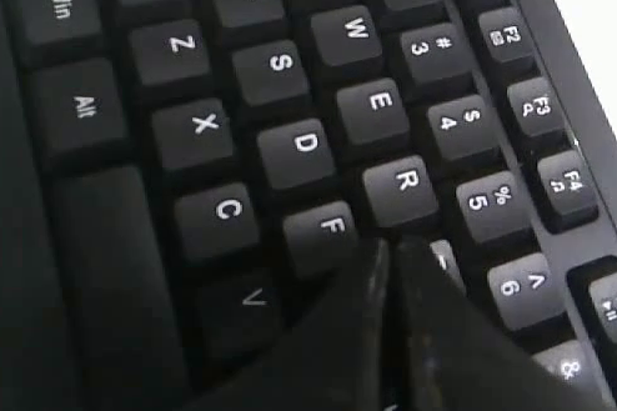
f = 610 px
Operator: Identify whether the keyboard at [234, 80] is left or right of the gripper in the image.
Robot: left
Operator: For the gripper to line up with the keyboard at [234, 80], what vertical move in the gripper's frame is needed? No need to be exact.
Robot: 39 millimetres up
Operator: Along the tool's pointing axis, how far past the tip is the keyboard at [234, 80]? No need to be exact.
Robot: 30 millimetres
